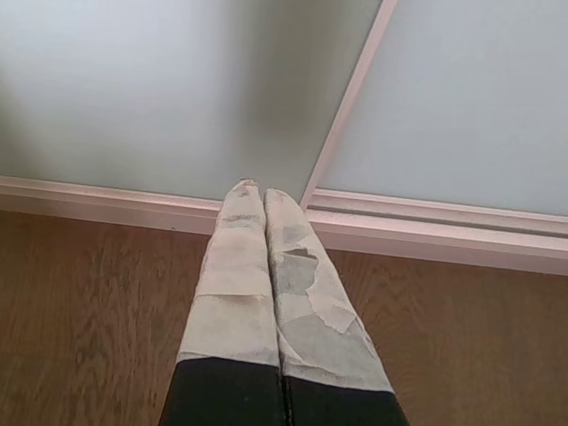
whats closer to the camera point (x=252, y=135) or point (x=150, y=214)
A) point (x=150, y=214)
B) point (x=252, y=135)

B) point (x=252, y=135)

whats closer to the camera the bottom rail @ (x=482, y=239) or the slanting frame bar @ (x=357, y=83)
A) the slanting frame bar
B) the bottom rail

A) the slanting frame bar

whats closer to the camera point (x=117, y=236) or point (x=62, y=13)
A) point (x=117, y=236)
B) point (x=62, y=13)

B) point (x=62, y=13)

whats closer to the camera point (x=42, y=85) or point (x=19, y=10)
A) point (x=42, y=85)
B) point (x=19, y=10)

B) point (x=19, y=10)

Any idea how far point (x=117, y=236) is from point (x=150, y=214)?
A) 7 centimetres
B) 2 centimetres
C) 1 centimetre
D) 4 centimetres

A) 7 centimetres

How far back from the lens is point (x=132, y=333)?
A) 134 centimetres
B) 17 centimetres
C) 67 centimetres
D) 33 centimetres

C) 67 centimetres

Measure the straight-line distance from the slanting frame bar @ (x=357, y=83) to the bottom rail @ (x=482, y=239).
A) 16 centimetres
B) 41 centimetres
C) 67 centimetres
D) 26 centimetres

B) 41 centimetres

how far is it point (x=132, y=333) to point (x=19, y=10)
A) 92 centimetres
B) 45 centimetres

B) 45 centimetres

